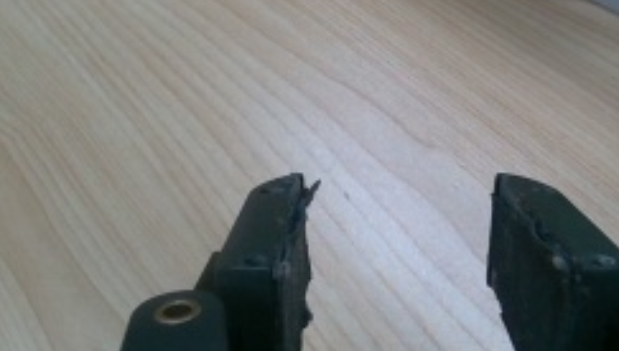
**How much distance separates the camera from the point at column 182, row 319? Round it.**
Depth: 7 cm.

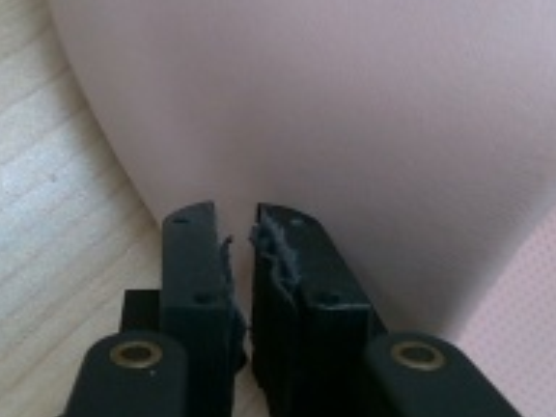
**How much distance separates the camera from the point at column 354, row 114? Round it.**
Depth: 9 cm.

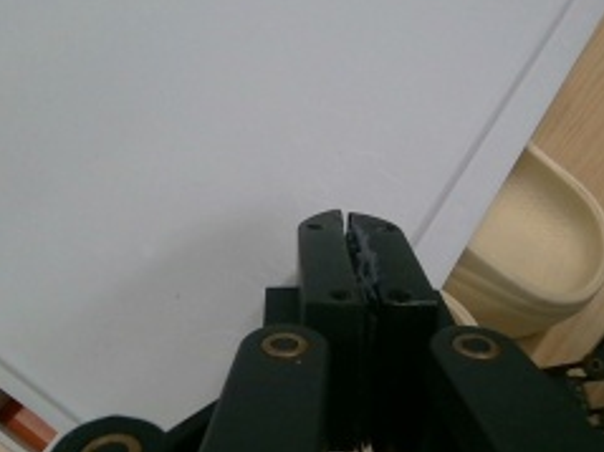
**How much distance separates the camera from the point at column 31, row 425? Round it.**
Depth: 9 cm.

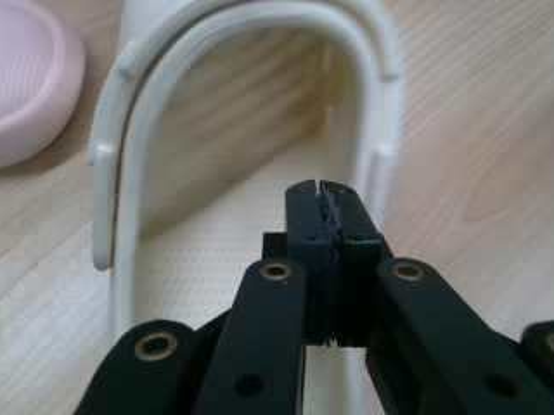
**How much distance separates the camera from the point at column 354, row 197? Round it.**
Depth: 11 cm.

